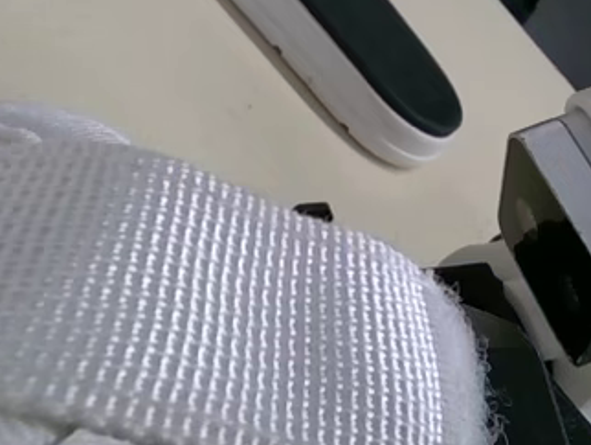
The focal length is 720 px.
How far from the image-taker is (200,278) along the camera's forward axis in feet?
0.19

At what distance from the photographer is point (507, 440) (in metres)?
0.06

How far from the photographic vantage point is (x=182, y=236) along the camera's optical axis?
0.06 metres

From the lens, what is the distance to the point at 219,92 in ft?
0.97

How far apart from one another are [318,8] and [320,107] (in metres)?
0.04

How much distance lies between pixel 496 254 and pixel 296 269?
112 mm

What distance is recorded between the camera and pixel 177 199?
0.206ft

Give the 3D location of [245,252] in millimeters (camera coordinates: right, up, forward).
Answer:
(-4, -3, 62)

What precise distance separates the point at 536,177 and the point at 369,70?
0.21 metres

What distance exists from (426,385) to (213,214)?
0.076ft

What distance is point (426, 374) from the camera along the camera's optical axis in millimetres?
61

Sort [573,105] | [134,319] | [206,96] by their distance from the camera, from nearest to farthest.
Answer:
[134,319] < [573,105] < [206,96]

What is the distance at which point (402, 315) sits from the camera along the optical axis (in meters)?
0.06

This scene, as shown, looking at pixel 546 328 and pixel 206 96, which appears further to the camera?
pixel 206 96

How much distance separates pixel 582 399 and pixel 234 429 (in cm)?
12.5

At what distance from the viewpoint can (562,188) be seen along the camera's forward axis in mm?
125

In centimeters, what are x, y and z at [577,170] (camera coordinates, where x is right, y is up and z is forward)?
(5.0, 0.9, 12.6)

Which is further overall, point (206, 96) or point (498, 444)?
point (206, 96)

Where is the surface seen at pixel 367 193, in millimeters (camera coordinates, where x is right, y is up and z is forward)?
(33, 12, 324)

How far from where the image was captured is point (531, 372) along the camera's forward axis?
68 millimetres

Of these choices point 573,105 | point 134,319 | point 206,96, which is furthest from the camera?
point 206,96

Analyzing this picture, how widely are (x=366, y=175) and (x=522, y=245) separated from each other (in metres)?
0.19
